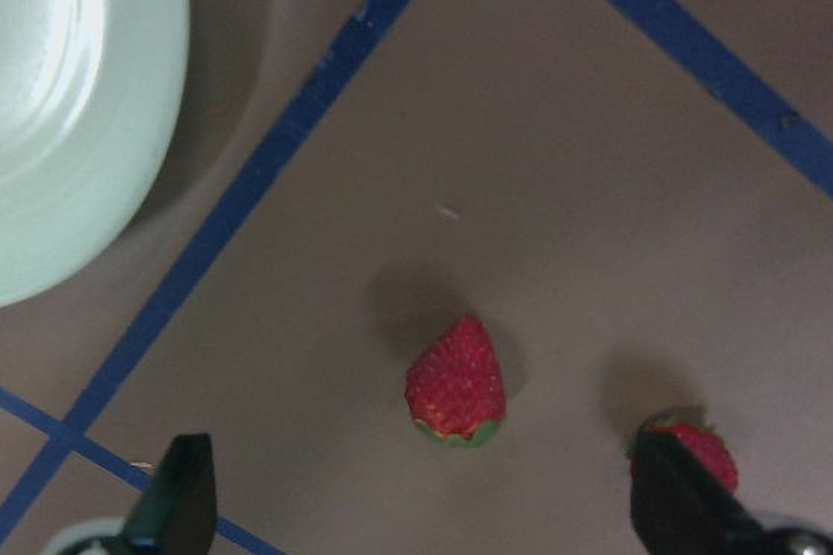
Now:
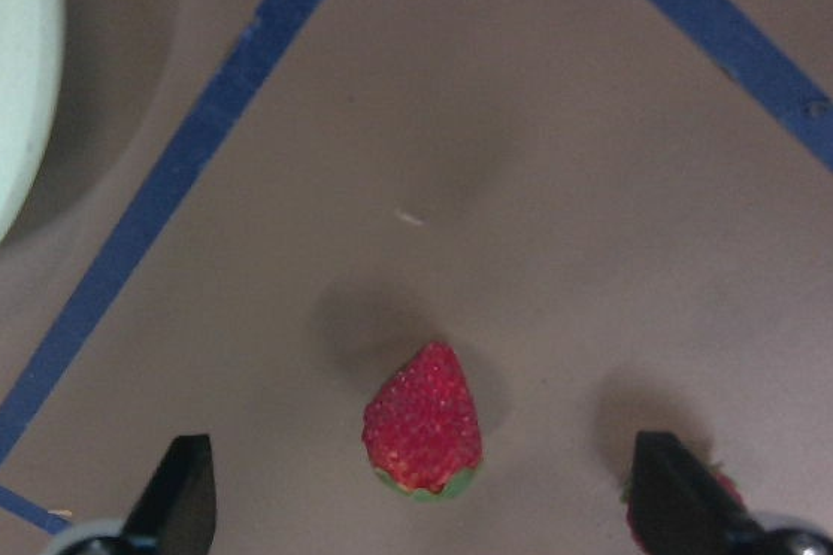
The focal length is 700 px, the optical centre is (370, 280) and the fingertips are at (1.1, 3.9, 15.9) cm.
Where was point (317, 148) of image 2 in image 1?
[374, 155]
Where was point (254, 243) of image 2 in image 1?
[319, 233]
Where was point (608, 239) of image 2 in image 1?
[614, 231]
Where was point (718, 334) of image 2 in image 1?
[709, 312]
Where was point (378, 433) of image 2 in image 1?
[419, 390]
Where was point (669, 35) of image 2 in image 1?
[664, 63]
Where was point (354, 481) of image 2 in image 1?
[396, 431]
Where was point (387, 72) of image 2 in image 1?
[433, 93]
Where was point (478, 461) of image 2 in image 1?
[502, 415]
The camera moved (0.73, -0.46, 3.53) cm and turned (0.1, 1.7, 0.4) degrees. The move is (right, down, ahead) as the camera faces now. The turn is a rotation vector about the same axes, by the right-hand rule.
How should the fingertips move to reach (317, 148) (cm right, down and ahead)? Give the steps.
Same point in image 1: (374, 155)
Lens distortion: small
Corrected for the turn = (374, 155) rotated by (-0.1, -1.7, -0.4) degrees = (352, 156)
Parallax in x = 352 - 317 = 35 px
Pixels from centre = 352 - 370 = -18 px
Depth = (focal length * move right - pixels from centre * move ahead) / parallax = (700 * 0.73 - (-18) * 3.53) / 35 = (511 - (-63.54)) / 35 = 574.54 / 35 = 16.4 cm
Right of the camera = (x - centre x) * depth / focal length = (317 - 370) * 16.4 / 700 = -1.2 cm
Down from the camera = (y - centre y) * depth / focal length = (148 - 280) * 16.4 / 700 = -3.1 cm
From the fingertips = (right, down, depth) - fingertips = (-1.2, -3.1, 16.4) - (1.1, 3.9, 15.9) = (-2.3, -7.0, 0.5) cm
Between the fingers? no
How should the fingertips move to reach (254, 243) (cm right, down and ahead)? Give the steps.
Same point in image 1: (319, 233)
Lens distortion: small
Corrected for the turn = (319, 233) rotated by (-0.1, -1.7, -0.4) degrees = (298, 235)
Parallax in x = 298 - 254 = 44 px
Pixels from centre = 298 - 370 = -72 px
Depth = (focal length * move right - pixels from centre * move ahead) / parallax = (700 * 0.73 - (-72) * 3.53) / 44 = (511 - (-254.16)) / 44 = 765.16 / 44 = 17.4 cm
Right of the camera = (x - centre x) * depth / focal length = (254 - 370) * 17.4 / 700 = -2.9 cm
Down from the camera = (y - centre y) * depth / focal length = (243 - 280) * 17.4 / 700 = -0.9 cm
From the fingertips = (right, down, depth) - fingertips = (-2.9, -0.9, 17.4) - (1.1, 3.9, 15.9) = (-4.0, -4.8, 1.5) cm
Between the fingers? no
